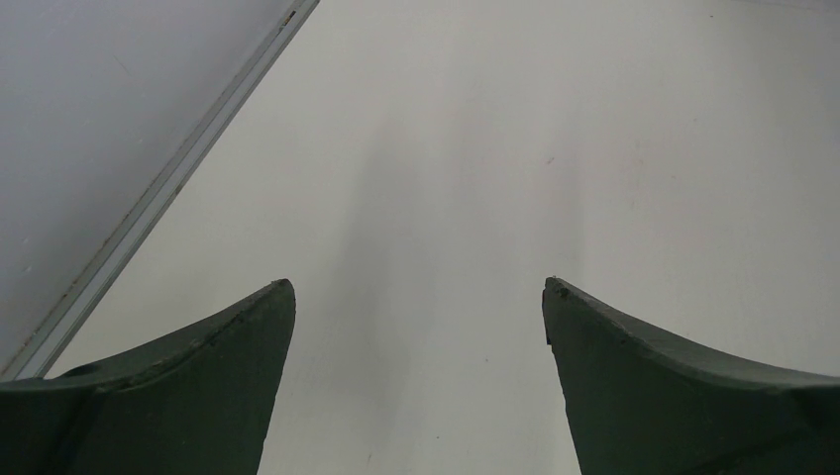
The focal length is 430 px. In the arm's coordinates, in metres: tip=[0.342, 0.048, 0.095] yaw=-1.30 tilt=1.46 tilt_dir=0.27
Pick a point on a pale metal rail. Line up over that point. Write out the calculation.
Pale metal rail: at (167, 188)
Spot straight below the gripper: (422, 365)
Error right in the image ≈ -0.202 m
Error up in the image ≈ 0.152 m
Image right, in the arm's axes = (cos(yaw), sin(yaw)) = (cos(-1.30), sin(-1.30)) = (0.267, -0.964)
Image up, in the arm's axes = (-sin(yaw), cos(yaw)) = (0.964, 0.267)
Move = error right · image right + error up · image up = -0.202 · (0.267, -0.964) + 0.152 · (0.964, 0.267) = (0.093, 0.235) m
Goal = tip + move = (0.342, 0.048) + (0.093, 0.235) = (0.435, 0.283) m
Length of the move = √(0.093² + 0.235²) = 0.253 m
Already lined up (within 0.02 m)? 0.253 ≥ 0.02, so no
